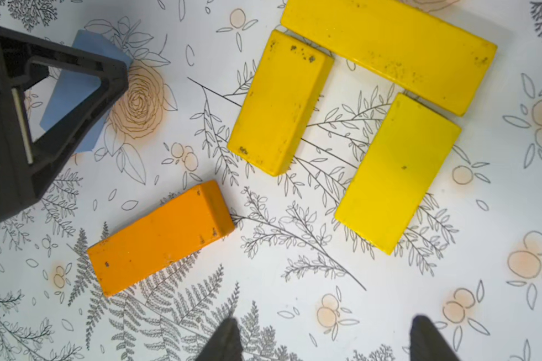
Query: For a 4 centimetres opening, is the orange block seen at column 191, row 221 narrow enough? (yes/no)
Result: Yes.
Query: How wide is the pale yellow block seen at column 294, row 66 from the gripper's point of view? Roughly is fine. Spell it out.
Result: Three centimetres.
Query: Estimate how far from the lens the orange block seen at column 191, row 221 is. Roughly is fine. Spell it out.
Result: Nineteen centimetres.
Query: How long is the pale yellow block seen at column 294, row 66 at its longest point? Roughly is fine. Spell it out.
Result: Six centimetres.
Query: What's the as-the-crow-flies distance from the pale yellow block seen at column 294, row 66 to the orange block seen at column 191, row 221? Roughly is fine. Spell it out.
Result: Nine centimetres.
